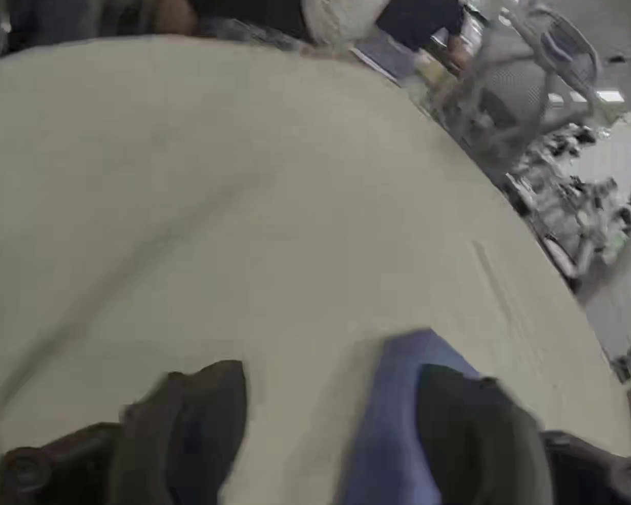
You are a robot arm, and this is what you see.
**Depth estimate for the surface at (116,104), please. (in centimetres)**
18.7

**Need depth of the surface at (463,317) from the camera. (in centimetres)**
29.4

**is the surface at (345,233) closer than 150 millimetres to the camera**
No

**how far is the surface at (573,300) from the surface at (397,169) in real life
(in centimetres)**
104.3

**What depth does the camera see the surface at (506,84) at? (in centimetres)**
81.6

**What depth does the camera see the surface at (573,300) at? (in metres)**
0.847

